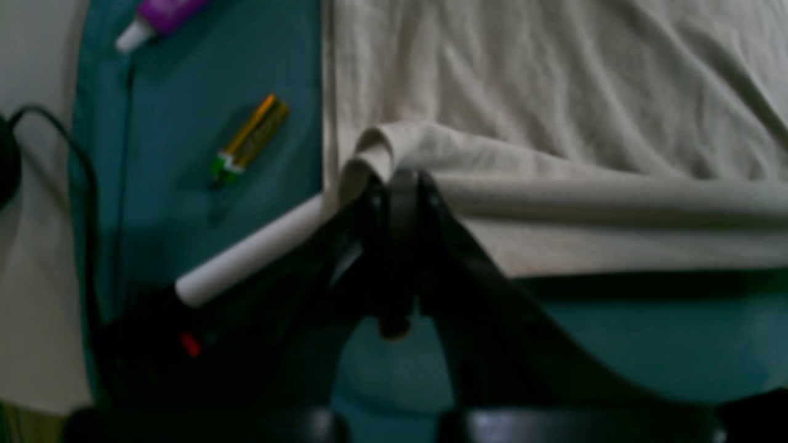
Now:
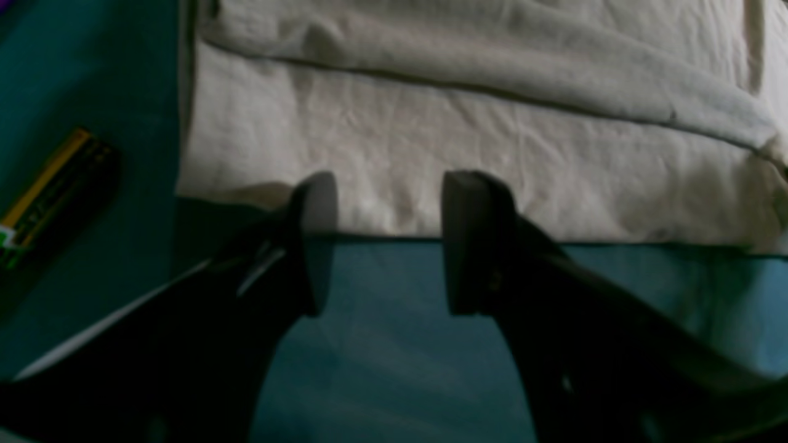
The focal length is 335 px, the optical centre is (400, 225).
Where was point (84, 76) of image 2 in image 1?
[269, 65]
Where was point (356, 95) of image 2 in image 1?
[442, 61]
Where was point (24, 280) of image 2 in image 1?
[236, 192]
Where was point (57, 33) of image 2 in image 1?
[254, 40]
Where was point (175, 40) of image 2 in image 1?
[320, 37]
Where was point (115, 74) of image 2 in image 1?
[286, 62]
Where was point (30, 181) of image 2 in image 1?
[244, 127]
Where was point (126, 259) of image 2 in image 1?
[292, 181]
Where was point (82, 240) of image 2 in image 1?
[267, 168]
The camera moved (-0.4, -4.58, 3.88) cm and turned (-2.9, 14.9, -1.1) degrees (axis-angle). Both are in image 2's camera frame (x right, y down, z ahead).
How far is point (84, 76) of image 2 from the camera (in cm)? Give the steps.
Match in image 1: (269, 65)
Lens distortion: small
With the camera's turn undone = (269, 65) rotated by (2.9, -14.9, 1.1) degrees = (152, 12)
Disparity in x = 152 - 84 = 68 px
Pixels from centre = 152 - 400 = -248 px
Depth = (focal length * move right - pixels from centre * move ahead) / disparity = (335 * (-0.4) - (-248) * 3.88) / 68 = (-134 - (-962.24)) / 68 = 828.24 / 68 = 12.2 cm
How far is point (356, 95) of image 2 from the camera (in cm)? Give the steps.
Match in image 1: (442, 61)
Lens distortion: small
With the camera's turn undone = (442, 61) rotated by (2.9, -14.9, 1.1) degrees = (358, 39)
Disparity in y = 39 - 95 = -56 px
Pixels from centre = 39 - 225 = -186 px
Depth = (focal length * move down - pixels from centre * move ahead) / disparity = (335 * (-4.58) - (-186) * 3.88) / (-56) = (-1534.3 - (-721.68)) / (-56) = -812.62 / (-56) = 14.5 cm
